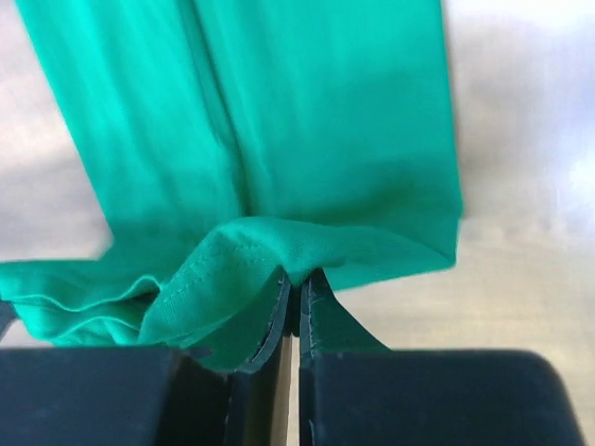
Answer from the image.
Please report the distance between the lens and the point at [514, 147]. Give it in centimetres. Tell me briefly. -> The distance between the lens and the point at [514, 147] is 18.4 centimetres.
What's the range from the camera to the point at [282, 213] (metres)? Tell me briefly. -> The depth of the point at [282, 213] is 0.236 metres.
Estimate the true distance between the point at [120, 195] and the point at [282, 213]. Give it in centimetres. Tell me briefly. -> A string stretched from the point at [120, 195] to the point at [282, 213] would measure 12.1 centimetres.
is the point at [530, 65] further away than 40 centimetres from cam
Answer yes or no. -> no
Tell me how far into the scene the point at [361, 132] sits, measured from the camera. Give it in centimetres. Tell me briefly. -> Seen from the camera, the point at [361, 132] lies at a depth of 20.6 centimetres.
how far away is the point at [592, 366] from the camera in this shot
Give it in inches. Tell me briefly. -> From the lens, the point at [592, 366] is about 8.2 inches away.
